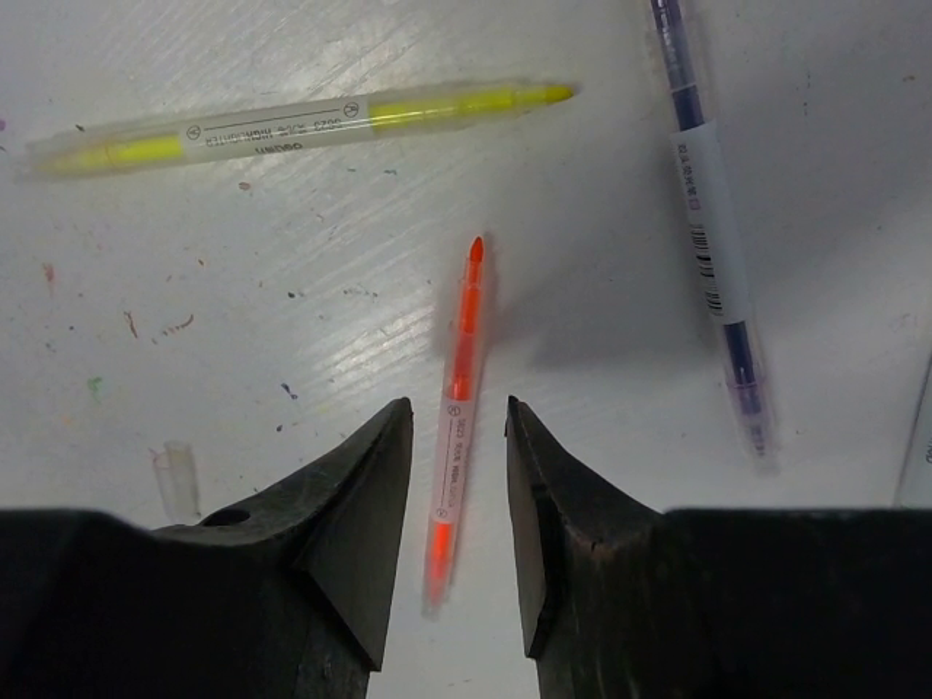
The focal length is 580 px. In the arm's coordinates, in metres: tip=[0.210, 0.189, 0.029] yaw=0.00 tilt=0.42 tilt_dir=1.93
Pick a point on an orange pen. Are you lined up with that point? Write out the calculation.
Orange pen: at (460, 374)
Going straight down, the gripper lands at: (470, 378)
Gap right in the image ~ -0.003 m
Gap up in the image ~ 0.001 m
Image right, in the arm's axes = (cos(yaw), sin(yaw)) = (cos(0.00), sin(0.00)) = (1.000, 0.000)
Image up, in the arm's axes = (-sin(yaw), cos(yaw)) = (0.000, 1.000)
Move = gap right * image right + gap up * image up = -0.003 * (1.000, 0.000) + 0.001 * (0.000, 1.000) = (-0.003, 0.001) m
New position = tip + move = (0.210, 0.189) + (-0.003, 0.001) = (0.207, 0.190) m
Distance to move = sqrt((-0.003)**2 + 0.001**2) = 0.003 m
Lined up (within 0.02 m)? 0.003 < 0.02, so yes
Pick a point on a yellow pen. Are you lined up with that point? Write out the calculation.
Yellow pen: at (347, 120)
Going straight down, the gripper lands at: (470, 378)
Gap right in the image ~ -0.029 m
Gap up in the image ~ 0.070 m
Image right, in the arm's axes = (cos(yaw), sin(yaw)) = (cos(0.00), sin(0.00)) = (1.000, 0.000)
Image up, in the arm's axes = (-sin(yaw), cos(yaw)) = (0.000, 1.000)
Move = gap right * image right + gap up * image up = -0.029 * (1.000, 0.000) + 0.070 * (0.000, 1.000) = (-0.029, 0.070) m
New position = tip + move = (0.210, 0.189) + (-0.029, 0.070) = (0.181, 0.259) m
Distance to move = sqrt((-0.029)**2 + 0.070**2) = 0.076 m
Lined up (within 0.02 m)? 0.076 >= 0.02, so no
